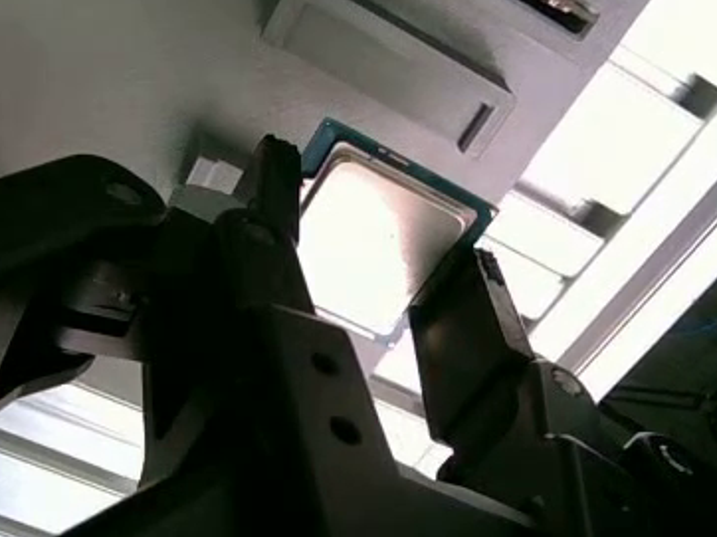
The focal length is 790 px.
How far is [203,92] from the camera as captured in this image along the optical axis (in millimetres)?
188

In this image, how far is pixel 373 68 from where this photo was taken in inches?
6.95

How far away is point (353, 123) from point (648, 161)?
0.081 m

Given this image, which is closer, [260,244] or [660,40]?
[260,244]

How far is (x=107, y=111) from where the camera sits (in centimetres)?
18.9

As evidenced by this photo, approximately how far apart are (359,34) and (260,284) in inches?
3.53

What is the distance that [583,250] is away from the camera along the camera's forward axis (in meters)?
0.226

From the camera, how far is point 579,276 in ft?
0.757

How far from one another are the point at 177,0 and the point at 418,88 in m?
0.058

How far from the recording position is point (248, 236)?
11.0 centimetres

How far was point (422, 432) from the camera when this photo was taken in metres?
0.259

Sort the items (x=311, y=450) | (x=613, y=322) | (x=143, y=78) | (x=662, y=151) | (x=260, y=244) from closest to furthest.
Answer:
(x=311, y=450), (x=260, y=244), (x=143, y=78), (x=662, y=151), (x=613, y=322)

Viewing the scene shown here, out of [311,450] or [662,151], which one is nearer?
[311,450]

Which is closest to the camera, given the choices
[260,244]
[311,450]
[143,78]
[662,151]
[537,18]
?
[311,450]

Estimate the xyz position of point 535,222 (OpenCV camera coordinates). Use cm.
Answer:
(4.9, -1.2, 22.0)

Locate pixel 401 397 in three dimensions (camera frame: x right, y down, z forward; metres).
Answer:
(0.013, 0.041, 0.252)

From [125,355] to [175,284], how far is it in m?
0.016

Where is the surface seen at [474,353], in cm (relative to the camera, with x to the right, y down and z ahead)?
(2.0, 1.5, 14.0)

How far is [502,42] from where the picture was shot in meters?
0.186

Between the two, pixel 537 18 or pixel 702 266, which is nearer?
pixel 537 18

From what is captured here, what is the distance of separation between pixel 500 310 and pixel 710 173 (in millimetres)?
108

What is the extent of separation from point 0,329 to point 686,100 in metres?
0.176

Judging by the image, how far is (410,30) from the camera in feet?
0.583
